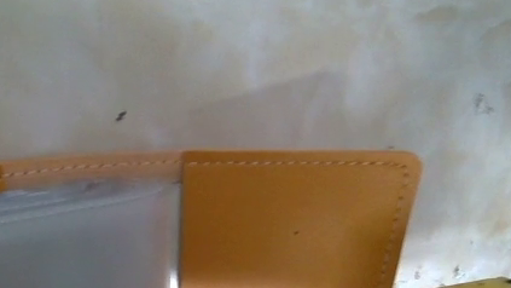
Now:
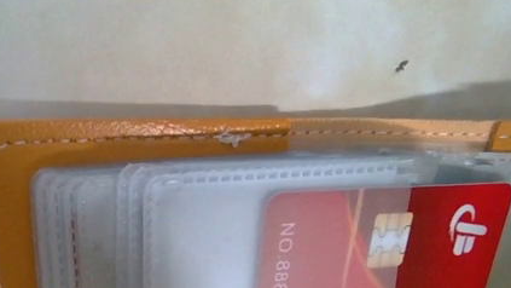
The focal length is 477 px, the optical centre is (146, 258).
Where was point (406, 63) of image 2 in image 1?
[125, 113]
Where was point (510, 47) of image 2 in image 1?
[215, 95]
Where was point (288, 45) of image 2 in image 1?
[8, 107]
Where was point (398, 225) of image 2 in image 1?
moved
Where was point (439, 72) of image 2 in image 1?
[157, 118]
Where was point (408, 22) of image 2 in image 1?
[119, 80]
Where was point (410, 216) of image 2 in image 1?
moved
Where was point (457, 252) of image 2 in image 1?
moved
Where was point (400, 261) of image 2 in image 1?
moved
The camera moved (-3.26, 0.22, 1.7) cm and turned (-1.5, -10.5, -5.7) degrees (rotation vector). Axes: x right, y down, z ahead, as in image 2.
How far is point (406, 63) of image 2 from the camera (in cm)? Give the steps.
Same point in image 1: (125, 113)
Lens distortion: small
Corrected for the turn = (125, 113) rotated by (1.5, 10.5, 5.7) degrees = (228, 100)
Shift in x = 228 - 406 = -178 px
Pixels from centre = 228 - 146 = 82 px
Depth = (focal length × move right - pixels from centre × move ahead) / shift = (477 × (-3.26) - 82 × 1.7) / (-178) = (-1555.02 - 139.4) / (-178) = -1694.42 / (-178) = 9.5 cm
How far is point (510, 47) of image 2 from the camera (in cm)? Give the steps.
Same point in image 1: (215, 95)
Lens distortion: too large to triangulate
Estimated depth ≈ 9.9 cm
